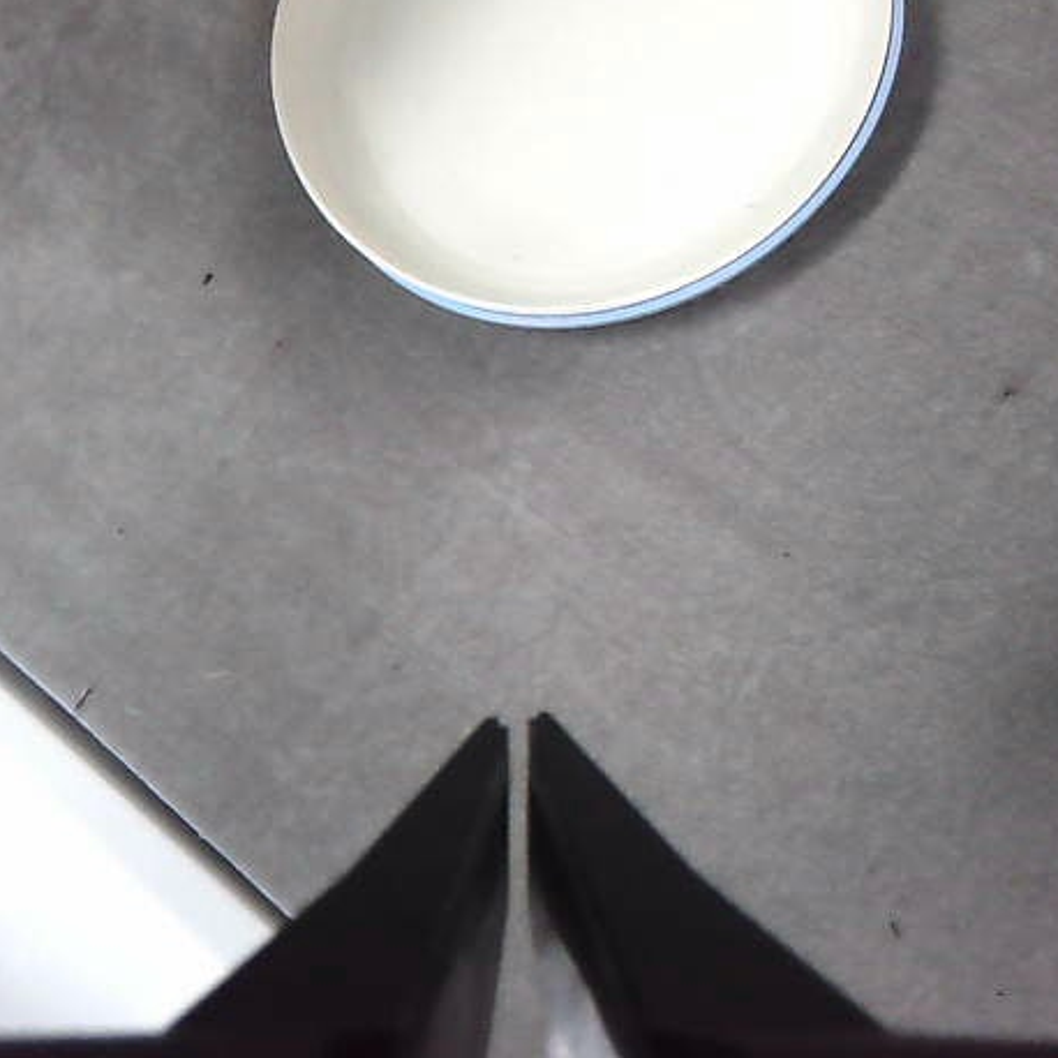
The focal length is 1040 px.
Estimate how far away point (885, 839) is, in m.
0.286
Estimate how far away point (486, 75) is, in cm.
37.5
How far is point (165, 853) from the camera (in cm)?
33.8
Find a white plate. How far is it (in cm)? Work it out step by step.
Pixel: (553, 135)
Opposite edges: (285, 138), (865, 138)
Size in pixels = 865 - 285 = 580 px
Actual size: about 18.9 cm
Distance = focal length * actual size / size in pixels = 1040 * 18.9 / 580 = 33.9 cm
